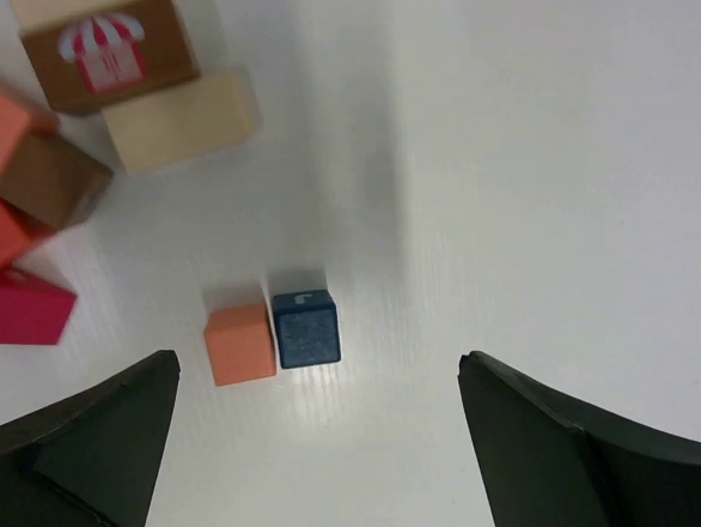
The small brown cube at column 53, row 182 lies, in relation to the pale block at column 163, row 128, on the left side of it in the image.
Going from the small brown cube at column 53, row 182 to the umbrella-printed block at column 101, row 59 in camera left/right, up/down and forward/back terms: 0.9 inches to the right, 1.8 inches up and 0.4 inches back.
